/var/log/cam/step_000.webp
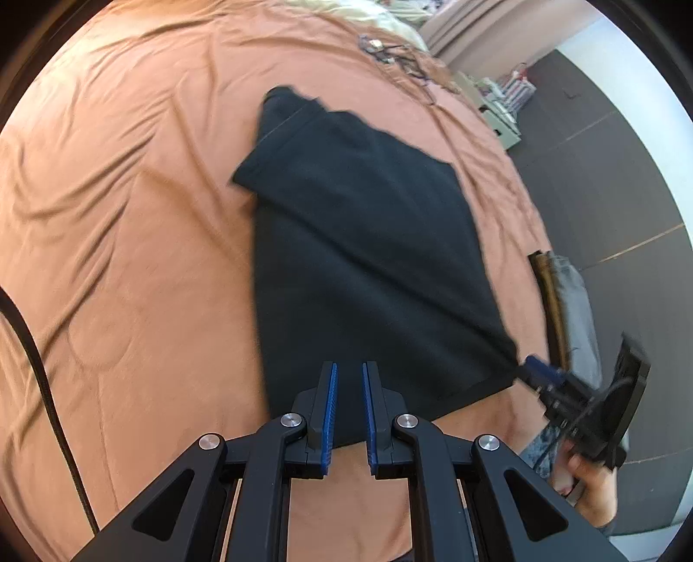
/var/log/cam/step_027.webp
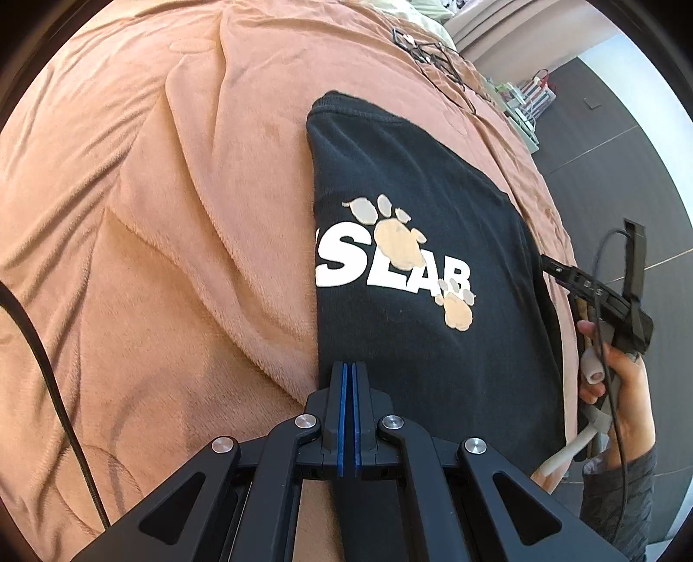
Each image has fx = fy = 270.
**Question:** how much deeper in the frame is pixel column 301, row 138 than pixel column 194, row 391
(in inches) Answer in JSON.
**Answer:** {"value_in": 2.8}

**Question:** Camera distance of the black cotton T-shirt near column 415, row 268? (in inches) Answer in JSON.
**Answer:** {"value_in": 6.1}

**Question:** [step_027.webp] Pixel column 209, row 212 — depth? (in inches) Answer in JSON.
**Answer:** {"value_in": 4.5}

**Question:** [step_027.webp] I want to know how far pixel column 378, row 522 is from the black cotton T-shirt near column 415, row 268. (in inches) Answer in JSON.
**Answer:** {"value_in": 5.9}

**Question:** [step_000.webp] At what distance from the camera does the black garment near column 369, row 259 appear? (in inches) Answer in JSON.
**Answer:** {"value_in": 7.9}

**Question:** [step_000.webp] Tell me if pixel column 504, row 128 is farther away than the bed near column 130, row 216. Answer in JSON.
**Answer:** {"value": true}

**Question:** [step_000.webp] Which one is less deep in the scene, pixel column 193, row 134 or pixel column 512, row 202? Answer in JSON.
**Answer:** {"value": "pixel column 193, row 134"}

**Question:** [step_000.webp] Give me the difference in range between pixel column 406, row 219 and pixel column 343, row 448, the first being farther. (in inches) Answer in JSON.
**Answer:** {"value_in": 2.5}

